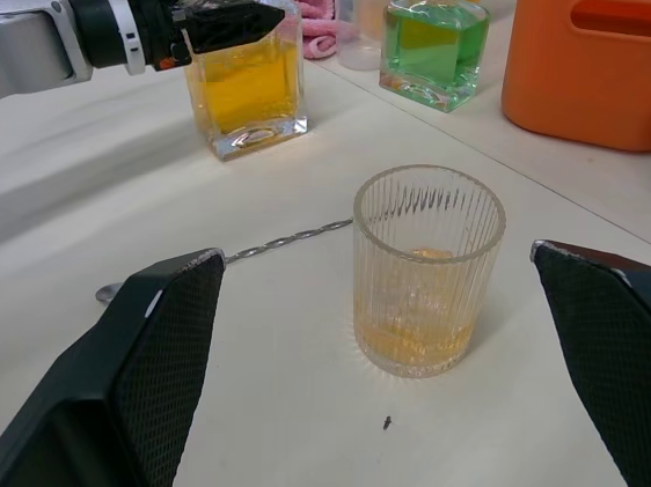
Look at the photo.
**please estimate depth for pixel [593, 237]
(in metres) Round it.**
0.31

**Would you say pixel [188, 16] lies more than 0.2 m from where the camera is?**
Yes.

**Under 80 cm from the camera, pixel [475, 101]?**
Yes.

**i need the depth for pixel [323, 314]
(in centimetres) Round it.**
27

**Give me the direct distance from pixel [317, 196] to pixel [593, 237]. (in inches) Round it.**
8

